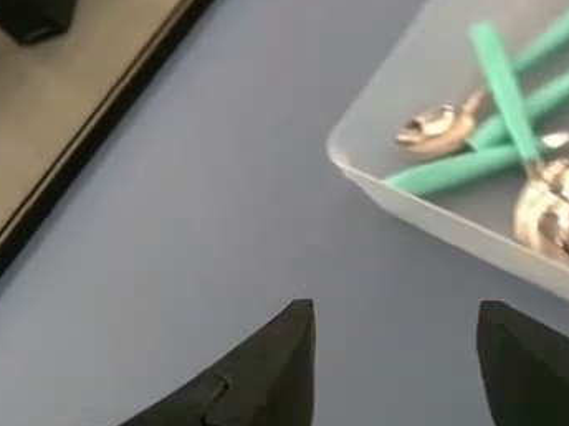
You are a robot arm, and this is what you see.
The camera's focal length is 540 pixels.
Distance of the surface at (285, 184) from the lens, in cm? 40.6 cm from the camera.
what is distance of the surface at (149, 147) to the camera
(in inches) Maybe 19.4 in.
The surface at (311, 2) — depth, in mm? Roughly 491 mm.
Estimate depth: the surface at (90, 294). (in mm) It's about 442 mm away.
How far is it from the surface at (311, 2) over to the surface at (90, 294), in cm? Looks like 31.6 cm.
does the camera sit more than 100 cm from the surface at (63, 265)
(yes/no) no
